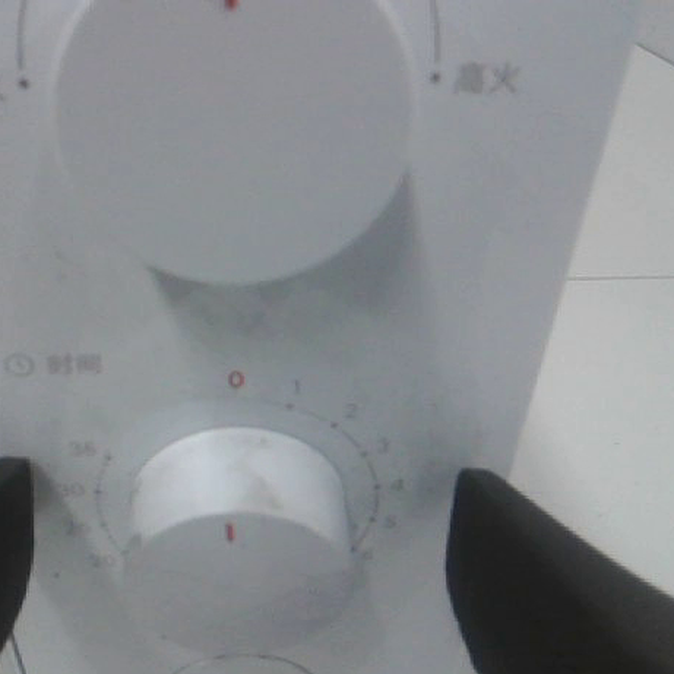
**how much left or right till im lined up with the small round white timer dial at (231, 534)**
Looks like 0.003 m left.

